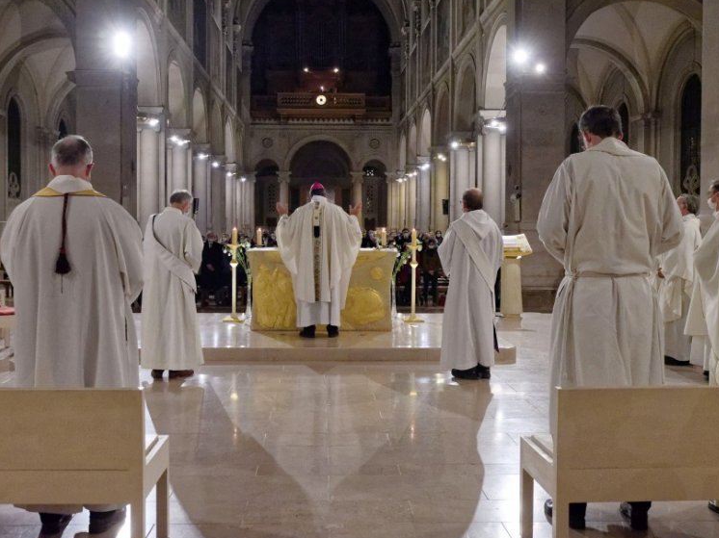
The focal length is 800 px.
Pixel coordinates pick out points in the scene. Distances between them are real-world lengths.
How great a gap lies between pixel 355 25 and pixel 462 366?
31990mm

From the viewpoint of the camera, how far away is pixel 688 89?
57.9ft

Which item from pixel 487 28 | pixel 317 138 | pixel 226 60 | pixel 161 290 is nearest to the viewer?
pixel 161 290

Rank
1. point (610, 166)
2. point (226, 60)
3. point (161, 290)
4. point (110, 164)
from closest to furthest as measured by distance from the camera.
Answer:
point (610, 166), point (161, 290), point (110, 164), point (226, 60)

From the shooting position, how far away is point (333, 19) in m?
36.1

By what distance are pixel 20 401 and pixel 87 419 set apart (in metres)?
0.24

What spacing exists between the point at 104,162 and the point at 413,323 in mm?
6262

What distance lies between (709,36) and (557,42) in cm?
553

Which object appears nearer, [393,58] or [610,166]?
[610,166]

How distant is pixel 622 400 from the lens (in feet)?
9.53

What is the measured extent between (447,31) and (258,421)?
1890 cm

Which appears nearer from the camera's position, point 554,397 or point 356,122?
point 554,397

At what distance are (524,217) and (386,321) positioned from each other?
17.2 feet

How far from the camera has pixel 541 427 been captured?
5.34 meters

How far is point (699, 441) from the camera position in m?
2.97

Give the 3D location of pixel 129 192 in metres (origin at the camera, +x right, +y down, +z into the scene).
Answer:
(-3.88, -1.31, 13.39)

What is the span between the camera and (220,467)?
4415 millimetres

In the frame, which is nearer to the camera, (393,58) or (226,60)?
(226,60)

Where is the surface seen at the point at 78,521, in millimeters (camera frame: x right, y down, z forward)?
(-1284, 1151, 3674)

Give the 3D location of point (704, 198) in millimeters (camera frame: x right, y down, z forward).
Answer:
(3417, -703, 7968)

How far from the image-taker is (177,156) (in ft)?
68.3

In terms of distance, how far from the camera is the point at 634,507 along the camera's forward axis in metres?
3.57

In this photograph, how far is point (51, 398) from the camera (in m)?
2.83
